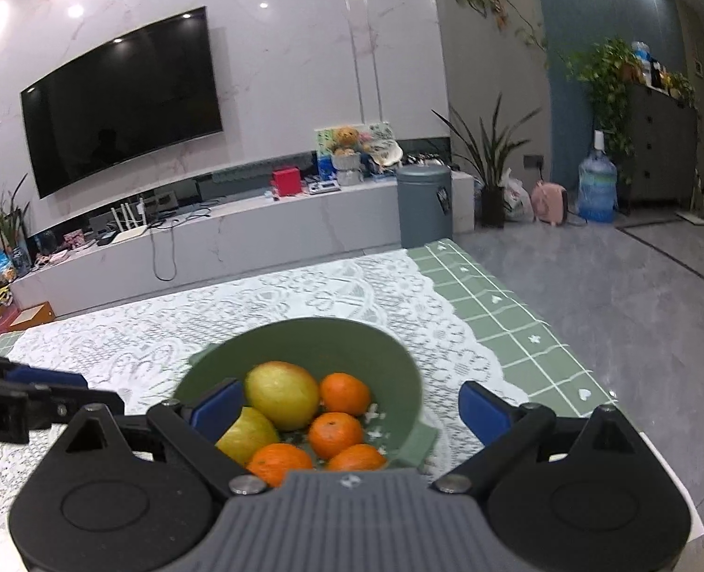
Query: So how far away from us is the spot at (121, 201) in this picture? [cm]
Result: Estimated at 162.7 cm.
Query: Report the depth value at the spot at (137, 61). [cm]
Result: I'd estimate 124.2 cm.
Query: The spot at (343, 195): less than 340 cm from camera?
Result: Yes.
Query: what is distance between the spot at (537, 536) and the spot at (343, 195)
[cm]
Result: ~164.4 cm
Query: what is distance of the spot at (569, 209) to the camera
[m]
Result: Roughly 1.959 m from the viewpoint.
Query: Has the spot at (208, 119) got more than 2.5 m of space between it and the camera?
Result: No.
